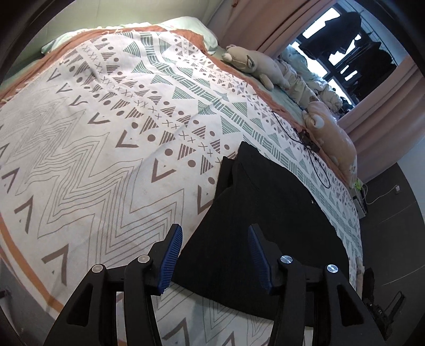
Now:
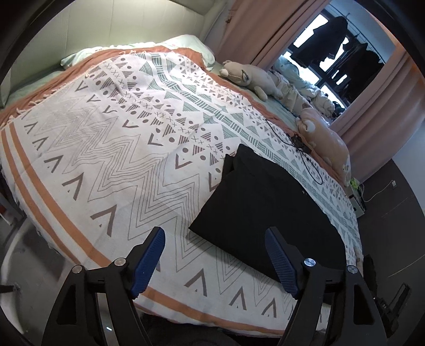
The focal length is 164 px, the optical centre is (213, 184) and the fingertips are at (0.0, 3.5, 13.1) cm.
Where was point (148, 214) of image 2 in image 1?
[110, 255]
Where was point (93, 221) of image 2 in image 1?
[45, 266]
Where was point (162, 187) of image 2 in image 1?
[128, 214]
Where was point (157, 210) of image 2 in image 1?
[121, 250]
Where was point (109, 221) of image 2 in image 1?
[61, 266]
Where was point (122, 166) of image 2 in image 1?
[79, 183]
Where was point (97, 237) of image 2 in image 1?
[52, 285]
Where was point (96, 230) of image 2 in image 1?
[50, 278]
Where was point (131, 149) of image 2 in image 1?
[94, 155]
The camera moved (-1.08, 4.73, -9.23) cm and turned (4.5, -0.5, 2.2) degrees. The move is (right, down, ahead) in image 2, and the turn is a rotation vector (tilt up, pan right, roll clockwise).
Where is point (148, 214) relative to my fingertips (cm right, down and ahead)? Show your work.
Match in image 1: (110, 255)
Lens distortion: too large to triangulate
Depth ≈ 22.5 cm
Right of the camera ≈ -9.5 cm
Down from the camera ≈ 4.3 cm
From the fingertips = (right, down, depth) − fingertips = (-9.5, 4.3, 22.5) − (0.0, 3.5, 13.1) = (-9.5, 0.8, 9.4) cm
Is that point where the fingertips would close? no
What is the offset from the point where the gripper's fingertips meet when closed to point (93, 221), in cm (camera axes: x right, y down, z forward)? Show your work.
Match in image 1: (45, 266)
Lens distortion: too large to triangulate
Depth ≈ 16.9 cm
Right of the camera ≈ -15.8 cm
Down from the camera ≈ 4.9 cm
From the fingertips = (right, down, depth) − fingertips = (-15.8, 4.9, 16.9) − (0.0, 3.5, 13.1) = (-15.8, 1.4, 3.8) cm
Is that point where the fingertips would close? no
